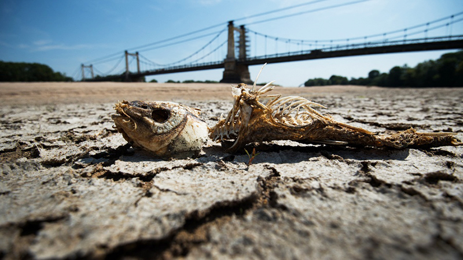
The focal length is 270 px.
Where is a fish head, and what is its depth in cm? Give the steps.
Pixel: (161, 127)
Opposite edges: (111, 115), (206, 136)
Size in the image = √((206 − 111)² + (136 − 115)²) = 97 px
True size ≈ 9.6 cm
Depth = focal length × true size / size in the image = 270 × 9.6 / 97 = 26.7 cm
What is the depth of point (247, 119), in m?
0.268
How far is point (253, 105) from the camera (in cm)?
26.7
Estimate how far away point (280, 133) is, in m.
0.276
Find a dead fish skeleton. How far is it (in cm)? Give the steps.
Pixel: (303, 123)
Opposite edges: (221, 117), (461, 143)
Size in the image = √((461 − 221)² + (143 − 117)²) = 241 px
True size ≈ 24.6 cm
Depth = focal length × true size / size in the image = 270 × 24.6 / 241 = 27.6 cm
